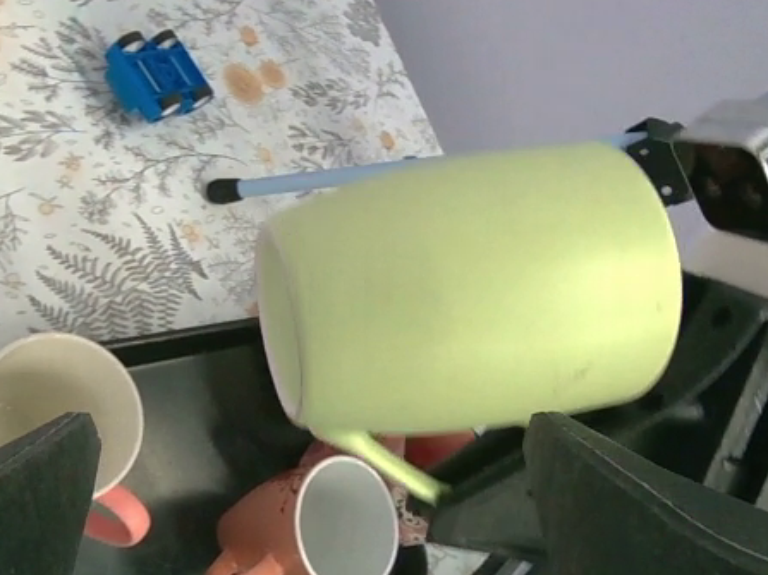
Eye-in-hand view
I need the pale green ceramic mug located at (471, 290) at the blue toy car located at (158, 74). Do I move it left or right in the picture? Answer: Left
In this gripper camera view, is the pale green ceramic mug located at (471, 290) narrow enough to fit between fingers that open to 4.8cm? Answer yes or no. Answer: No
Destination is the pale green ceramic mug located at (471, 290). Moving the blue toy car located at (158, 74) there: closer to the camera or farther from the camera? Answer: Closer
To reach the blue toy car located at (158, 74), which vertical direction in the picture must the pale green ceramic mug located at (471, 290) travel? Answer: Up
